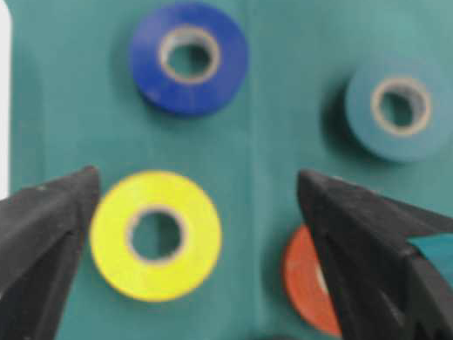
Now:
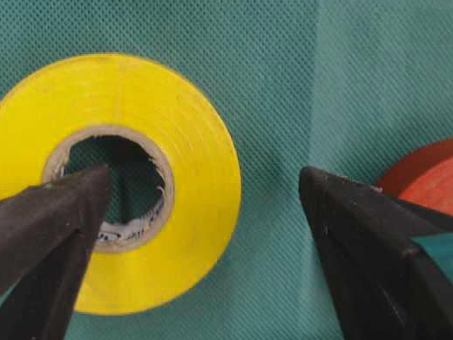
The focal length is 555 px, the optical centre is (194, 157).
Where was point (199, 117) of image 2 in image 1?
[199, 202]
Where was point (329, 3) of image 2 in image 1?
[258, 155]
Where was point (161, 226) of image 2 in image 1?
[182, 256]
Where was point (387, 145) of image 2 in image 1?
[293, 221]
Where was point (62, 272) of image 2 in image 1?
on the gripper
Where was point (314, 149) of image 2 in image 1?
[257, 224]
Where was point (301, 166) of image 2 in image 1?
[251, 233]
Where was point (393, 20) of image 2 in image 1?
[289, 162]
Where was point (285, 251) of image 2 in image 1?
[246, 280]
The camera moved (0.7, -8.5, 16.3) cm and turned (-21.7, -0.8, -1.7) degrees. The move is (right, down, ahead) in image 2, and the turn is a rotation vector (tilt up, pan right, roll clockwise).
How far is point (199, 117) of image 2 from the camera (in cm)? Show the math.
Match in image 1: (199, 202)
Lens distortion: small
Without the rotation = (199, 202) rotated by (21.7, 0.8, 1.7) degrees = (209, -13)
Parallax in y = -13 − 117 = -130 px
Pixels from centre = -13 − 157 = -170 px
Depth = (focal length × move down − pixels from centre × move ahead) ÷ parallax = (555 × (-8.5) − (-170) × 16.3) ÷ (-130) = (-4717.5 − (-2771)) ÷ (-130) = -1946.5 ÷ (-130) = 15.0 cm
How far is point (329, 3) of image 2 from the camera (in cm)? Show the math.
Match in image 1: (258, 155)
Lens distortion: small
Without the rotation = (258, 155) rotated by (21.7, 0.8, 1.7) degrees = (275, -64)
Parallax in y = -64 − 3 = -67 px
Pixels from centre = -64 − 157 = -221 px
Depth = (focal length × move down − pixels from centre × move ahead) ÷ parallax = (555 × (-8.5) − (-221) × 16.3) ÷ (-67) = (-4717.5 − (-3602.3)) ÷ (-67) = -1115.2 ÷ (-67) = 16.6 cm
